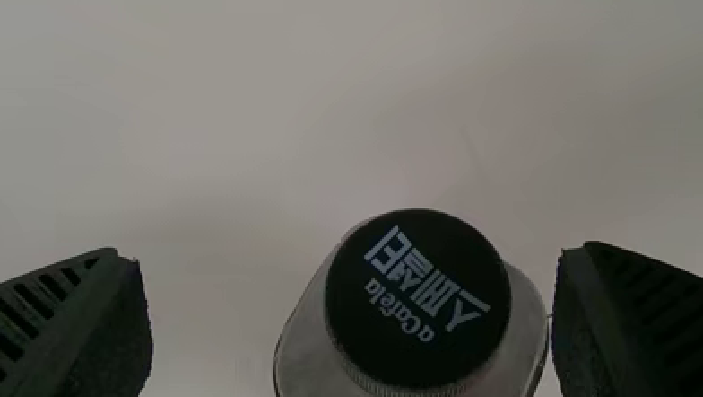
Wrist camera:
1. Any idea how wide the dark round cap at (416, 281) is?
Approx. 3.8 cm
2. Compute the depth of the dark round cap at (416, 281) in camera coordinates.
Approx. 14.5 cm
